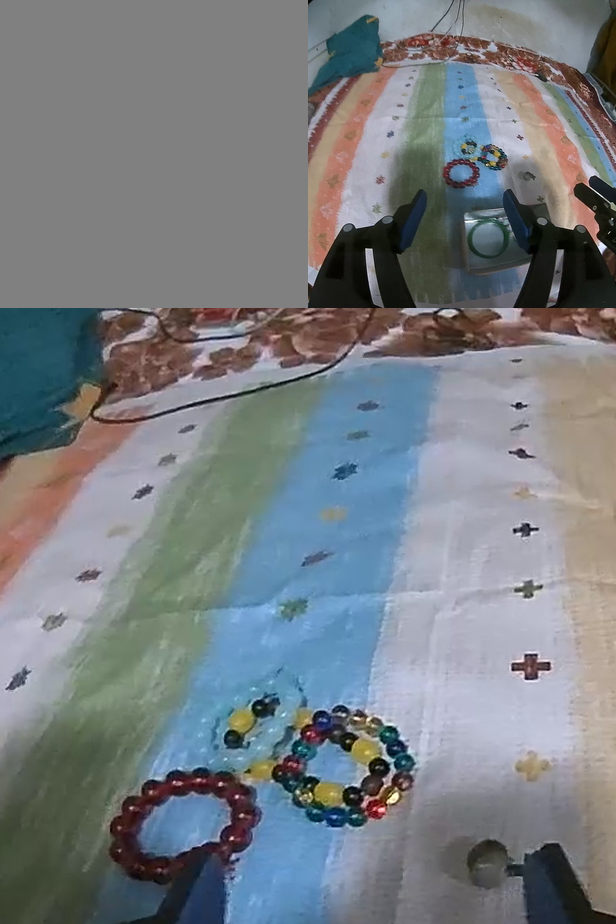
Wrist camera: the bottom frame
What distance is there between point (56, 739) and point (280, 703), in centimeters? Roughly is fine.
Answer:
About 14 centimeters
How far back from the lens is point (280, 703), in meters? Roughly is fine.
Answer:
About 0.37 meters
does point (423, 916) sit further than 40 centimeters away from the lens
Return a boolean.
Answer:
False
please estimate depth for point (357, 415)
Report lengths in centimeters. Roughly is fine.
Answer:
About 63 centimeters
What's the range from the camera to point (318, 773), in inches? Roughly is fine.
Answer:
About 13 inches
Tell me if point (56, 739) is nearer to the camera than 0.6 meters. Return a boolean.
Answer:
True
